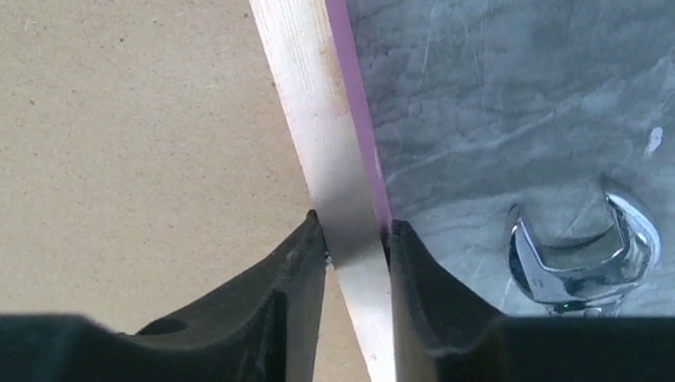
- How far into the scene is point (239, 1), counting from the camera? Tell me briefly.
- The z-distance from the camera to point (239, 1) is 125 millimetres.
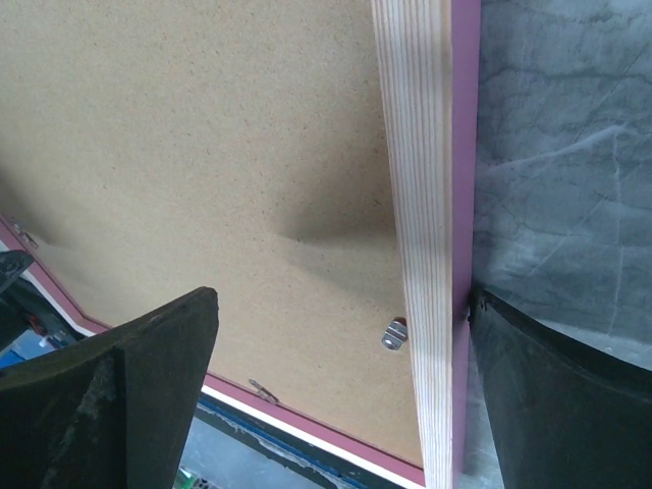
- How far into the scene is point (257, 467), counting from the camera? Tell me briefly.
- The z-distance from the camera to point (257, 467) is 486 millimetres.
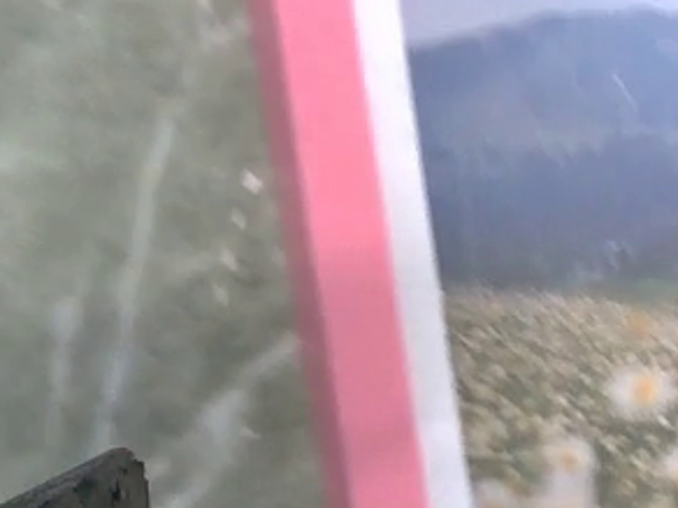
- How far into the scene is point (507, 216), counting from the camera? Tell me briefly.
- The z-distance from the camera to point (507, 216) is 279 millimetres.
